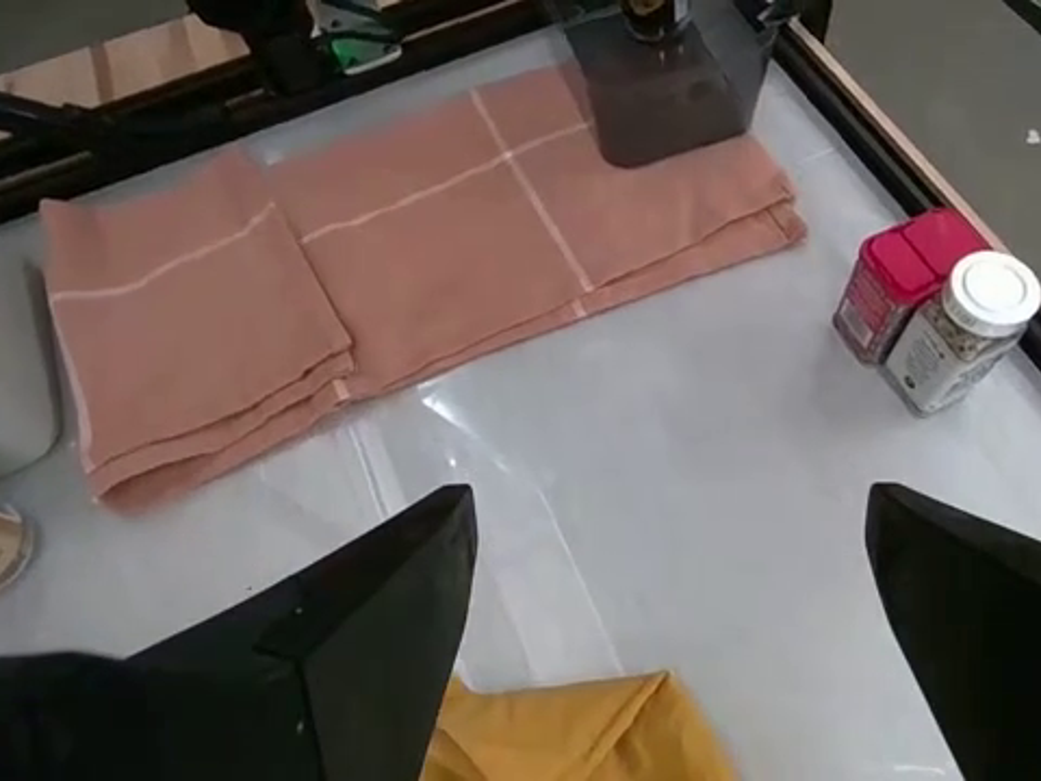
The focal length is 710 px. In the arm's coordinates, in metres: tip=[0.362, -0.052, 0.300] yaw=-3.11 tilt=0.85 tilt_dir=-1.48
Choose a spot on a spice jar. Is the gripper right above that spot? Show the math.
Spice jar: pixel (961, 333)
Going straight down, the gripper lands at: (673, 690)
Offset right in the picture ≈ 0.156 m
Offset up in the picture ≈ 0.165 m
Picture right, in the arm's axes = (cos(yaw), sin(yaw)) = (cos(-3.11), sin(-3.11)) = (-1.000, -0.032)
Picture up, in the arm's axes = (-sin(yaw), cos(yaw)) = (0.032, -1.000)
Move = offset right · picture right + offset up · picture up = 0.156 · (-1.000, -0.032) + 0.165 · (0.032, -1.000) = (-0.151, -0.170) m
Target = tip + move = (0.362, -0.052) + (-0.151, -0.170) = (0.211, -0.222) m
Length of the move = √((-0.151)² + (-0.170)²) = 0.227 m
Lined up (within 0.02 m)? 0.227 ≥ 0.02, so no
